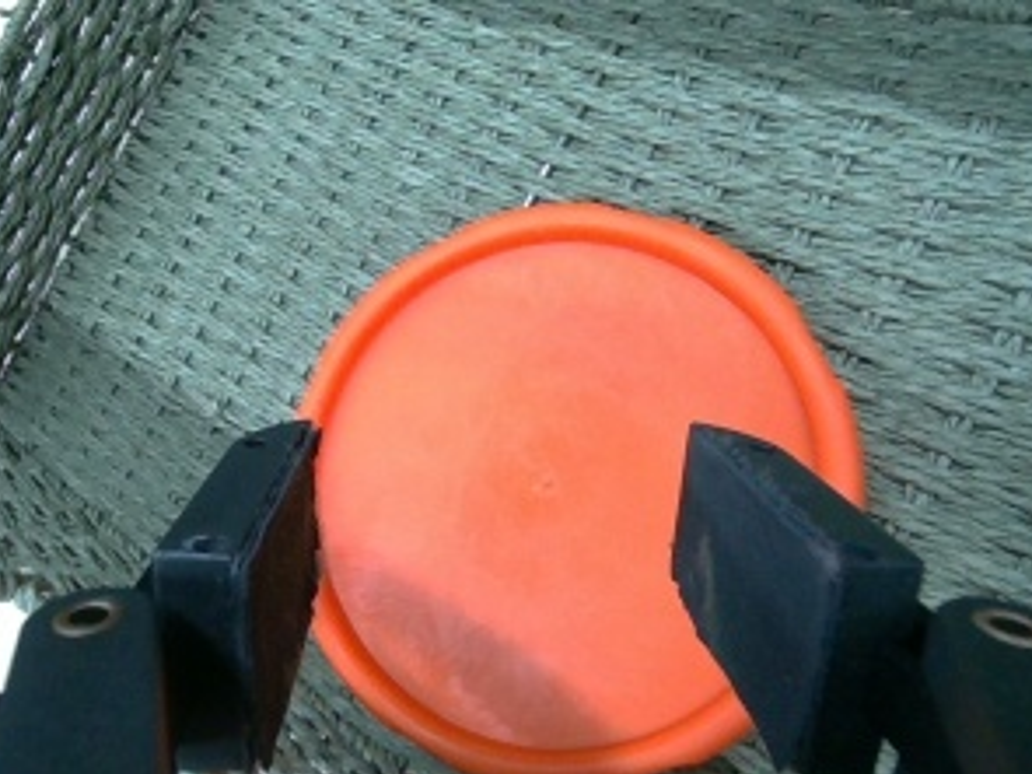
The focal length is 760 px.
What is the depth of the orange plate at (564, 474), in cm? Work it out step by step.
Actual size: about 14.6 cm
Opposite edges: (433, 751), (689, 230)
Apparent size = sqrt((689 - 433)^2 + (751 - 230)^2) = 580 px
Distance from the camera = focal length * actual size / apparent size = 760 * 14.6 / 580 = 19.1 cm
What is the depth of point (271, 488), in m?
0.083
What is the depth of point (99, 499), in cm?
29.1
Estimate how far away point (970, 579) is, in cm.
16.8
